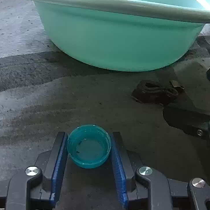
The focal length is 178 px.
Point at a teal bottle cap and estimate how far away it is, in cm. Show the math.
Pixel: (89, 146)
Edges: (89, 124), (89, 168)
Apparent span = 168 − 124 = 44 px
Physical span ≈ 3.1 cm
Distance from the camera = focal length × physical span ÷ apparent span = 178 × 3.1 ÷ 44 = 12.5 cm
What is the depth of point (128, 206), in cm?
6.6
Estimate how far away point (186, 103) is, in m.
0.164
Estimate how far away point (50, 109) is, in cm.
15.6
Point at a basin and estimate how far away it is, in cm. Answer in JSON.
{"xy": [119, 42], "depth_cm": 14.6}
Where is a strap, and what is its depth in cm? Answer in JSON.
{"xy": [157, 91], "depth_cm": 15.2}
